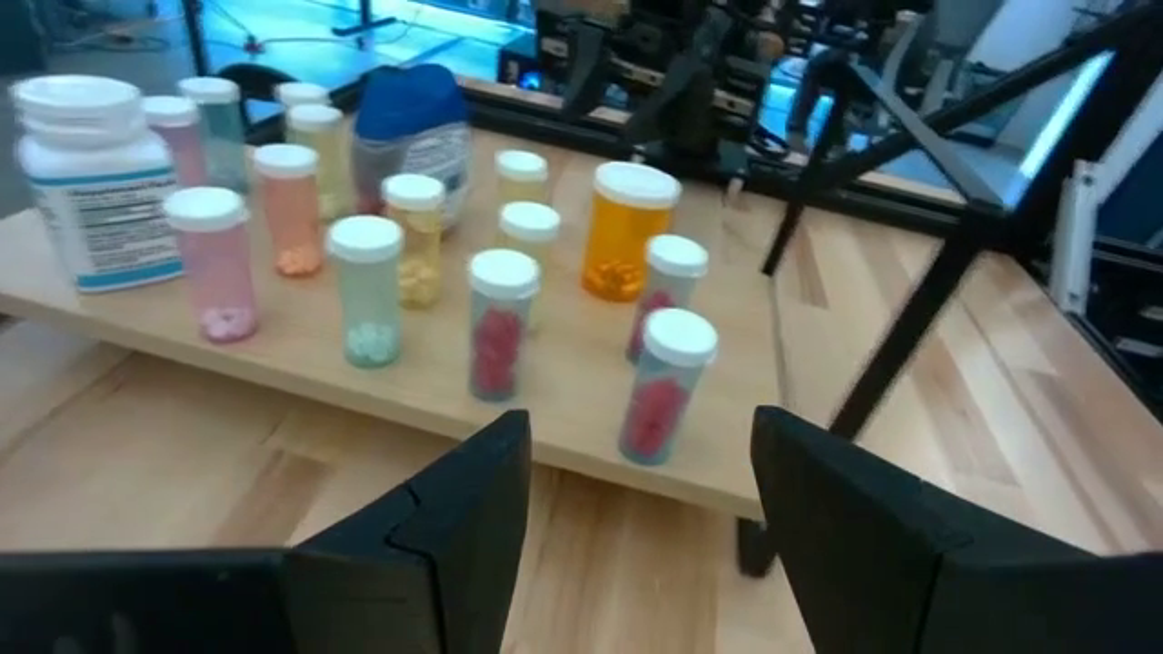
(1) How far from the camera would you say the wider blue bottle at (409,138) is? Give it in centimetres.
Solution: The wider blue bottle at (409,138) lies at roughly 30.0 cm from the camera.
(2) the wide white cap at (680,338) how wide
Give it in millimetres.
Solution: The width across the wide white cap at (680,338) works out to 26 mm.
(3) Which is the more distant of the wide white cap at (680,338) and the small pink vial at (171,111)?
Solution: In terms of distance to the camera, between the wide white cap at (680,338) and the small pink vial at (171,111) the larger belongs to the small pink vial.
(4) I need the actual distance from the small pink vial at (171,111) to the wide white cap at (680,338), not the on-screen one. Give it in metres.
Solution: Taking depth into account, the small pink vial at (171,111) and the wide white cap at (680,338) are 0.279 m apart.
